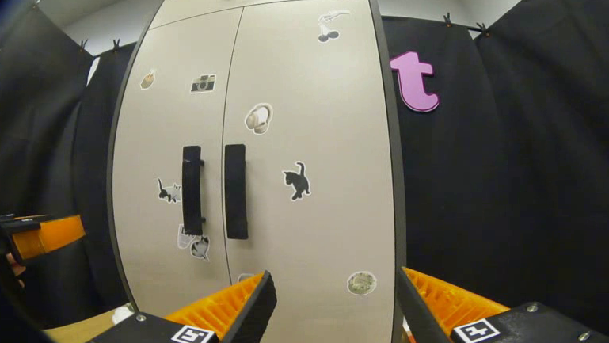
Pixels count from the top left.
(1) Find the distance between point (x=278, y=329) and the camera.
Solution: approximately 341 mm
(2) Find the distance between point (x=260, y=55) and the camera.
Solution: approximately 383 mm
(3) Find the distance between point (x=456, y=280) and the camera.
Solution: approximately 745 mm
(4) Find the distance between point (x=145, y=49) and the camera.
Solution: approximately 417 mm
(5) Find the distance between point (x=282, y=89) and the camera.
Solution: approximately 372 mm
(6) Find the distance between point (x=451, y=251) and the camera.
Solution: approximately 759 mm
